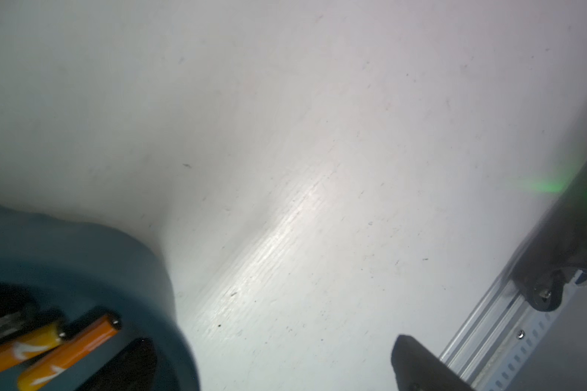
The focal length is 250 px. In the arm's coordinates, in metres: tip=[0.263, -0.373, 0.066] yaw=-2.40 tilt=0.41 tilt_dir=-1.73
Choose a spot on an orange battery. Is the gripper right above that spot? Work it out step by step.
Orange battery: at (101, 330)
Spot straight below the gripper: (246, 279)
Gap right in the image ≈ -0.068 m
Gap up in the image ≈ -0.005 m
Image right, in the arm's axes = (cos(yaw), sin(yaw)) = (cos(-2.40), sin(-2.40)) = (-0.737, -0.675)
Image up, in the arm's axes = (-sin(yaw), cos(yaw)) = (0.675, -0.737)
Move = gap right × image right + gap up × image up = -0.068 × (-0.737, -0.675) + (-0.005) × (0.675, -0.737) = (0.047, 0.050) m
Target = tip + move = (0.263, -0.373) + (0.047, 0.050) = (0.310, -0.323) m
Distance to move = √(0.047² + 0.050²) = 0.069 m
Lined up (within 0.02 m)? 0.069 ≥ 0.02, so no
